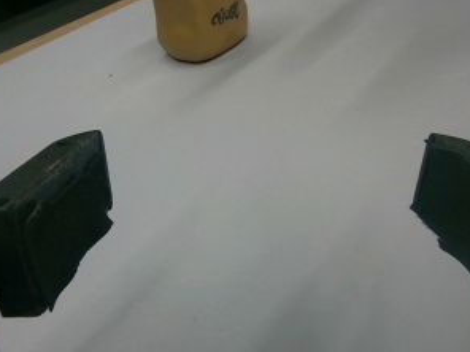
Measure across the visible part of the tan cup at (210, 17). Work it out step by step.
Real span ≈ 7.9 cm
Opposite edges: (156, 17), (246, 17)
Apparent span = 246 − 156 = 90 px
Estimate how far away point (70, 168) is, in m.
0.080
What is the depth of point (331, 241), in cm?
15.7
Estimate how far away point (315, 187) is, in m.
0.182
